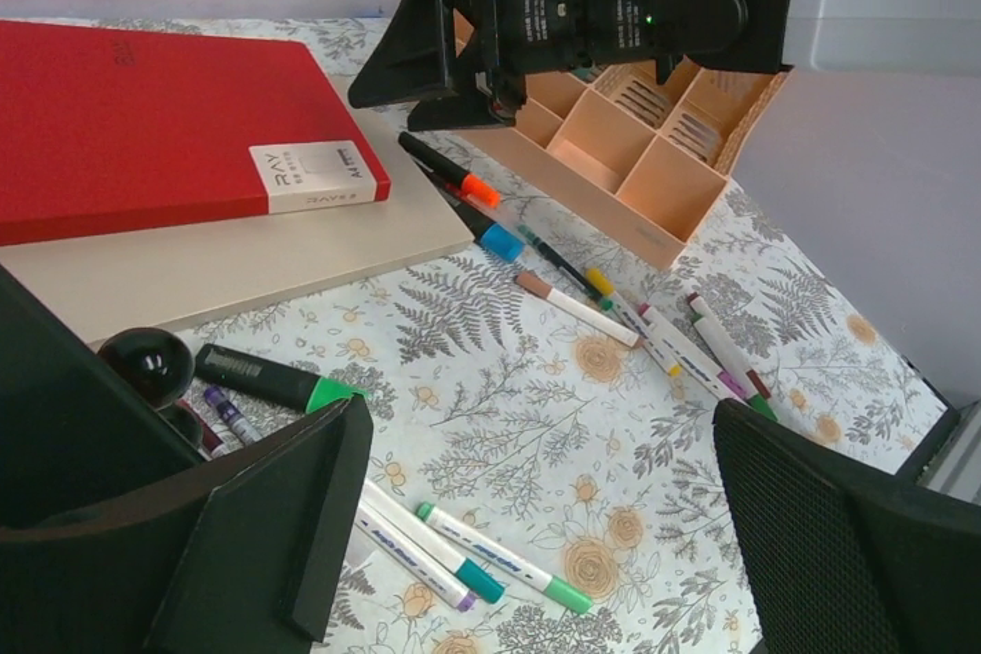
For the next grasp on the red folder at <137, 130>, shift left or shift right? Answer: Left.
